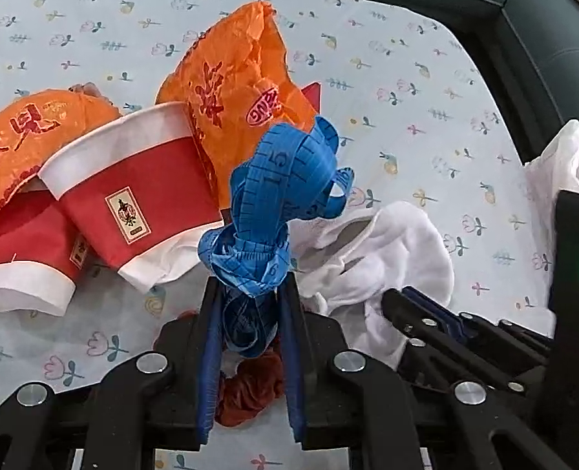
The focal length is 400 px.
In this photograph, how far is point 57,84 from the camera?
0.844 ft

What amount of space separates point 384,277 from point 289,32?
23.9 centimetres

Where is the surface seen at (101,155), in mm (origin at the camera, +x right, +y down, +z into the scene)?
(-93, -38, 180)

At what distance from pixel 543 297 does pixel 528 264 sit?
0.032m

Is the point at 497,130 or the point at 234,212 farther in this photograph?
the point at 497,130

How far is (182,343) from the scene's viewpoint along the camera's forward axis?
0.291 feet

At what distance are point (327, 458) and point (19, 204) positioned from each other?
22.7 centimetres

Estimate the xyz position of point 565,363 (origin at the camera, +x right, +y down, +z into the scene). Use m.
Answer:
(0.089, 0.044, 0.100)

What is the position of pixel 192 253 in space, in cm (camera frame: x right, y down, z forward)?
(-4.9, 1.0, 20.0)

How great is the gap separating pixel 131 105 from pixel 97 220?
0.399 feet

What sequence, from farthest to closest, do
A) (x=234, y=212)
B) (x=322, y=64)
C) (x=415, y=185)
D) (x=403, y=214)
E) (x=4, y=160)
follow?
(x=322, y=64) > (x=415, y=185) > (x=403, y=214) > (x=4, y=160) > (x=234, y=212)

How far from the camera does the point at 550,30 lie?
649mm

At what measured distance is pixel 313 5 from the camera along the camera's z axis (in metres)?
0.357

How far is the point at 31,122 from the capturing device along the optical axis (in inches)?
7.44

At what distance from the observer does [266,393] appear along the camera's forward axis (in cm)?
19.8

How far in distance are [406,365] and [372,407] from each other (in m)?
0.092

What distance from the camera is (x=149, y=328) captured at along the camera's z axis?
8.38 inches

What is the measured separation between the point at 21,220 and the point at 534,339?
0.921 ft

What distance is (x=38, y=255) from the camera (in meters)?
0.174

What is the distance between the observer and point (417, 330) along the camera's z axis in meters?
0.184

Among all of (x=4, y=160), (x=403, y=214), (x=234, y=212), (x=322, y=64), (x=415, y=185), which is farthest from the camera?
(x=322, y=64)

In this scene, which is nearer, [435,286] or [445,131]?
[435,286]

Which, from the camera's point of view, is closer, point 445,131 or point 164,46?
point 164,46
